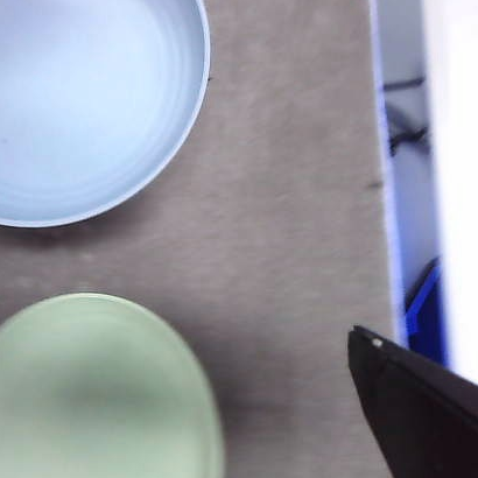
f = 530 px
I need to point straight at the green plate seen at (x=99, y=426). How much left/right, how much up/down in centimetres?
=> 5.0 cm to the left, 17.6 cm down
